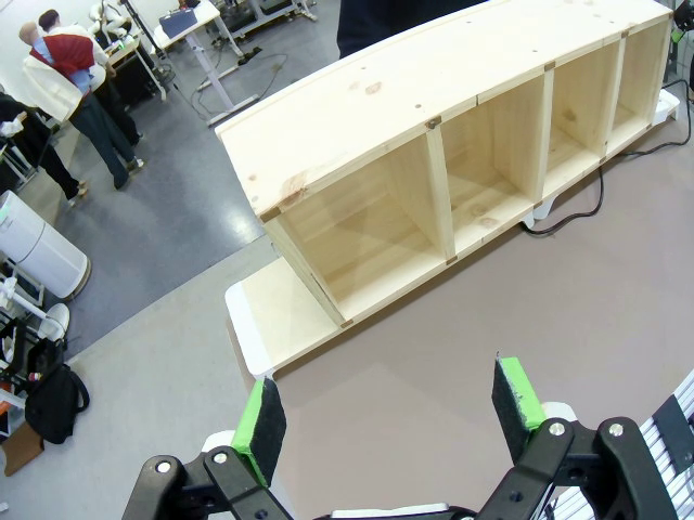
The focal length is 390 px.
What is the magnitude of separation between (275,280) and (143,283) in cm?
166.6

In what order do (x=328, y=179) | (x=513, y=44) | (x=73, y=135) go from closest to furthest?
(x=328, y=179), (x=513, y=44), (x=73, y=135)

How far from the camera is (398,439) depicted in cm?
54.1

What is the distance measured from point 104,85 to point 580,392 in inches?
131.14

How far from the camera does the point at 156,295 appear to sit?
192.8 cm

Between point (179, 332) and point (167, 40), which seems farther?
point (167, 40)

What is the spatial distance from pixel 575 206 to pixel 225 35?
3.579 m

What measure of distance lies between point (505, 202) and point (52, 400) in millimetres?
2248

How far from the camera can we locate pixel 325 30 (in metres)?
3.187

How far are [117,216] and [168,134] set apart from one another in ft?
2.769

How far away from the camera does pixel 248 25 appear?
353.9cm

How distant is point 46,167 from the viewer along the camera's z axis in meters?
2.411

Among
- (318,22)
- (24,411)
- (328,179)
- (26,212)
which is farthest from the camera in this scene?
(318,22)

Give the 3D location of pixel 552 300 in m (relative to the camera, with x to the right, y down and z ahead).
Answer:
(0.336, 0.057, 0.580)

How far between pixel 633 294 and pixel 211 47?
4.504 m

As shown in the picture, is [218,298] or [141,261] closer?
[218,298]

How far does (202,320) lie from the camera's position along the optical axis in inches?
68.73

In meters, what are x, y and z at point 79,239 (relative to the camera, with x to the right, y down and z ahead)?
(-2.017, -0.196, 2.493)

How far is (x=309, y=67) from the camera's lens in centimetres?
281.4

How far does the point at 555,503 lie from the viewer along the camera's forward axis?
0.406 m

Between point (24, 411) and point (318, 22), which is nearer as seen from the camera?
point (24, 411)

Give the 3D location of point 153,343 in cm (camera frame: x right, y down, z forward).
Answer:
(-95.4, 38.6, 175.7)

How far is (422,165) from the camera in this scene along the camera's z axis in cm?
46.1
